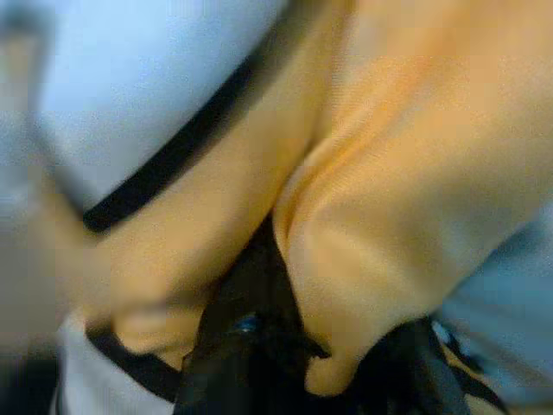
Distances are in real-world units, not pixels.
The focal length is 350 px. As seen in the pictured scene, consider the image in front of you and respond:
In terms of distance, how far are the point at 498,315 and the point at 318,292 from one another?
47mm

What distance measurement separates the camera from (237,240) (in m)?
0.066

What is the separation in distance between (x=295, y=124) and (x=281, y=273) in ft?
0.087

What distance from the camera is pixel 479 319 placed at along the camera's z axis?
7.8 cm

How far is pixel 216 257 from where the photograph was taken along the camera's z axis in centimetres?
6.6

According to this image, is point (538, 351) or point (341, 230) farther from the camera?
point (538, 351)

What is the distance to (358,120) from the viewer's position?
2.32 inches

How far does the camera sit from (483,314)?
0.077 m

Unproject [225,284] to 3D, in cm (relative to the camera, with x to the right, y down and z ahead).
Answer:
(-0.9, 1.5, 6.5)

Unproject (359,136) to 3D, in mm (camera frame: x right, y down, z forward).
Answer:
(14, -12, 59)

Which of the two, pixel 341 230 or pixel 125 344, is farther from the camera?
pixel 125 344

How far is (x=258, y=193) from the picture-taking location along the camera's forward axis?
65mm

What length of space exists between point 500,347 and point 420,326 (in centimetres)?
3.9

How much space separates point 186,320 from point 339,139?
4.8cm

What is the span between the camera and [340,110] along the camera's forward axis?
0.061 meters

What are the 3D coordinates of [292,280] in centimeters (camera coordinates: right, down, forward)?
(0.3, 1.3, 6.1)

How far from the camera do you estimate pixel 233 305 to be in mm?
61

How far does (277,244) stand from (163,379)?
0.149 ft

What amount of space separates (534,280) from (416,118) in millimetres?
43

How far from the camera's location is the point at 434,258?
0.193 ft
